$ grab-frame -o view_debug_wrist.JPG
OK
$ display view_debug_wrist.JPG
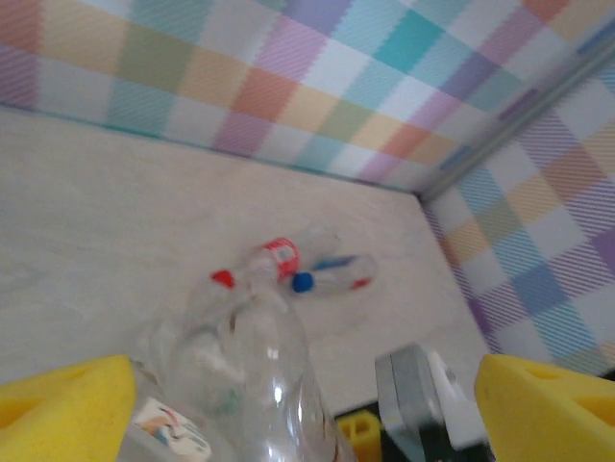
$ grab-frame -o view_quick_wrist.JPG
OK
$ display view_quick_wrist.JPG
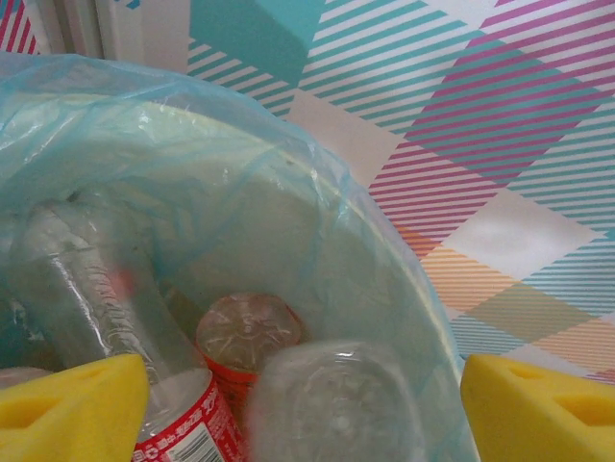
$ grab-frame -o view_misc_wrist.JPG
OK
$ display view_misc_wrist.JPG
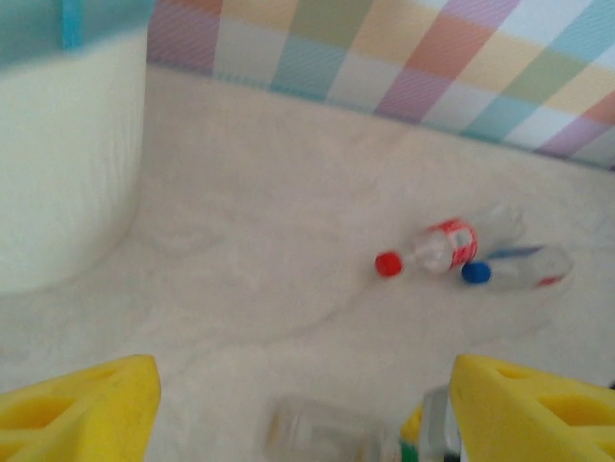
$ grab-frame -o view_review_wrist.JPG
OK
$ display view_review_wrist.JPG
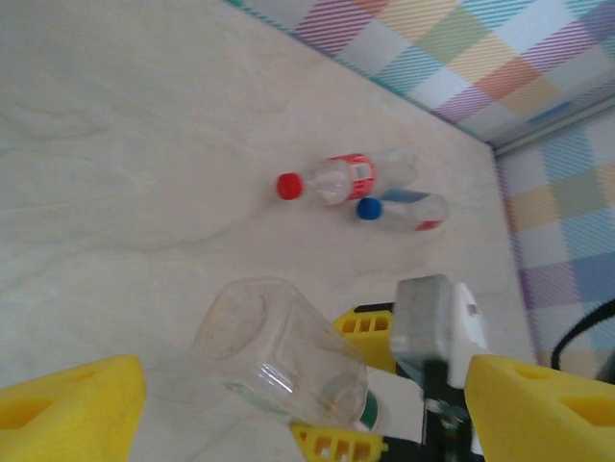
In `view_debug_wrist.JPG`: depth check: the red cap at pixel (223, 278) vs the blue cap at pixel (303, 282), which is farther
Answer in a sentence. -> Of the red cap at pixel (223, 278) and the blue cap at pixel (303, 282), the one with the larger depth is the blue cap.
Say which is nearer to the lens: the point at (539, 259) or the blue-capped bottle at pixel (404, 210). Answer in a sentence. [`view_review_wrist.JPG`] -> The point at (539, 259) and the blue-capped bottle at pixel (404, 210) differ in depth, and the closer of them is the blue-capped bottle at pixel (404, 210).
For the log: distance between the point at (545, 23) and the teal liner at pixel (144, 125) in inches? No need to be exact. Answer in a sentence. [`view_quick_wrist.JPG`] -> Measured point to point, the point at (545, 23) and the teal liner at pixel (144, 125) are 8in apart.
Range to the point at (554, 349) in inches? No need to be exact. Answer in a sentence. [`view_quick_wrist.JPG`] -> From where the picture was taken, the point at (554, 349) is about 17in away.
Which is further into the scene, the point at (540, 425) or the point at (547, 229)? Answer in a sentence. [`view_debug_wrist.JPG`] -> Between the point at (540, 425) and the point at (547, 229), the more distant from the lens is the point at (547, 229).
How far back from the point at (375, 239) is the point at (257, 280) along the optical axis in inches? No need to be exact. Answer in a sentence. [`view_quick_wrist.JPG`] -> With the point at (375, 239) set to zero depth, the point at (257, 280) sits at 3in.
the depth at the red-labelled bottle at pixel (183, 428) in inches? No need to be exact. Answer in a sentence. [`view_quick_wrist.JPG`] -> Seen from the camera, the red-labelled bottle at pixel (183, 428) lies at a depth of 7in.
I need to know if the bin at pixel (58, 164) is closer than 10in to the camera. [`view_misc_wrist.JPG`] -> Yes.
